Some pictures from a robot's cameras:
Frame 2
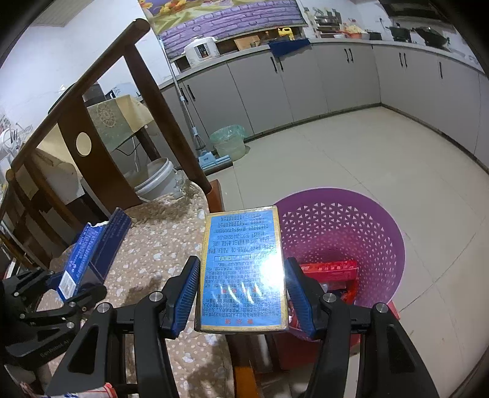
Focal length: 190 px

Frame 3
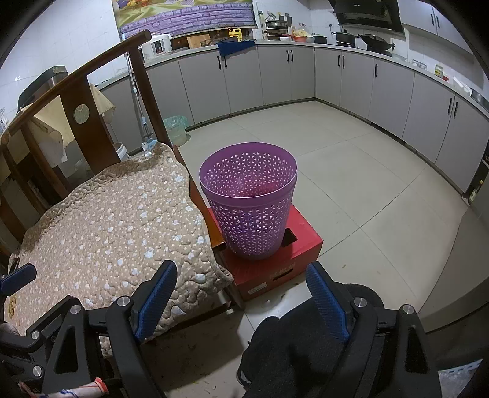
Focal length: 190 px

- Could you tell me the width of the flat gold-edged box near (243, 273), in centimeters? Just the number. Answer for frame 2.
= 5.1
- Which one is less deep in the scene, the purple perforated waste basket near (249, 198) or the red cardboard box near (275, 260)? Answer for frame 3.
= purple perforated waste basket
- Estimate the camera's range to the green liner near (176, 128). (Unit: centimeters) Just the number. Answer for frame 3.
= 133.3
